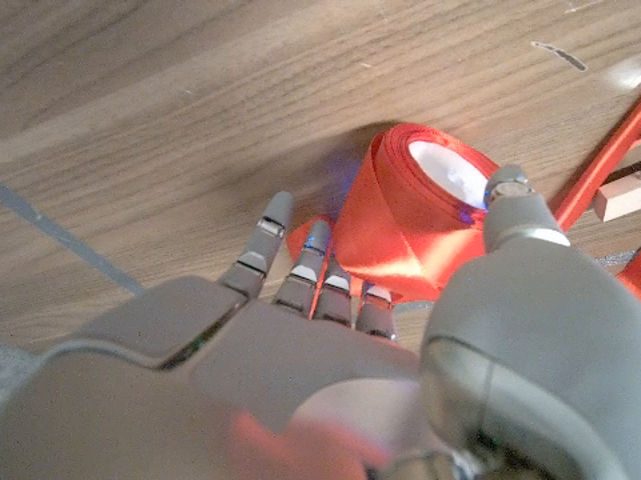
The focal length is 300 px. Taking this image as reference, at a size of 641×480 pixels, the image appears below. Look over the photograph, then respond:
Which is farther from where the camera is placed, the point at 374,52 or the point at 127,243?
the point at 127,243

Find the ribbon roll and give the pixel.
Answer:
[413,206]

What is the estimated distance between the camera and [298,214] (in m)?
0.239

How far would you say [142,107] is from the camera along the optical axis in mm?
194

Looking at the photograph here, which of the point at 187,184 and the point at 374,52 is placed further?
the point at 187,184

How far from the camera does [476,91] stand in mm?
165

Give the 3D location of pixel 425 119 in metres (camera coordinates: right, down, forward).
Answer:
(0.066, -0.069, 0.179)

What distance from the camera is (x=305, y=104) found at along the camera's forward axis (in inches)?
7.18

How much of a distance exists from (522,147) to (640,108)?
6.4 cm

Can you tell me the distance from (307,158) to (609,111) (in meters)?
0.192

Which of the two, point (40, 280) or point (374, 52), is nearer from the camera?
point (374, 52)

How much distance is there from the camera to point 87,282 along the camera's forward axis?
318 millimetres

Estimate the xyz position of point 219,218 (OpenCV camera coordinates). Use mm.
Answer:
(-77, -16, 249)

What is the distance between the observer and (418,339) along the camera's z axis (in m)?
0.366

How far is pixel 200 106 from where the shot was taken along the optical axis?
0.189m

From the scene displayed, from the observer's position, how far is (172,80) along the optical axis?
0.595 feet

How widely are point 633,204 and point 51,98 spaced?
14.95 inches

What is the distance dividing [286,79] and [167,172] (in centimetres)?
10.7
